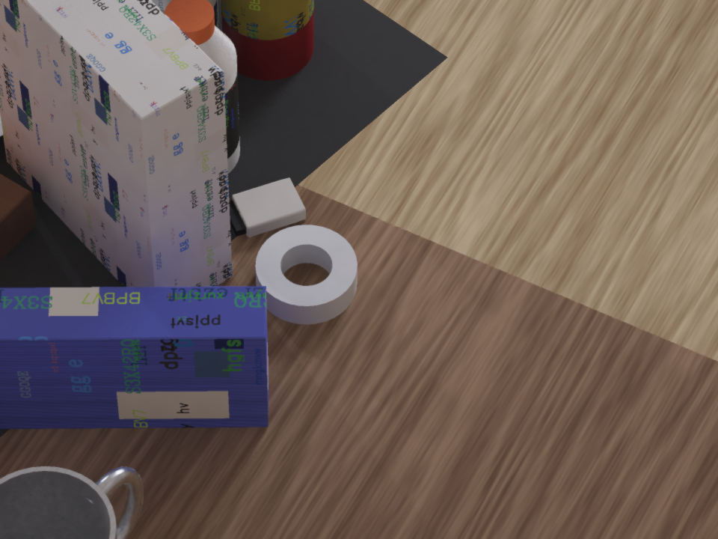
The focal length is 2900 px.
Query: Give the depth of the spot at pixel x=40, y=519 relative to the camera. Measure in m. Digits only.
Result: 1.6
Query: Give the depth of the spot at pixel x=636, y=131 relative to the camera. Measure in m. Digits only.
Result: 2.8
Query: Give the depth of the box located at x=120, y=135 relative to the camera. Measure in m. Digits only.
Result: 1.7
Query: Give the depth of the plug located at x=265, y=208 relative to the camera. Measure in m. Digits only.
Result: 1.8
Query: Give the depth of the spot at pixel x=191, y=265 relative to the camera. Measure in m. Digits only.
Result: 1.8
Query: Give the depth of the spot at pixel x=45, y=72 relative to the camera. Measure in m. Digits only.
Result: 1.7
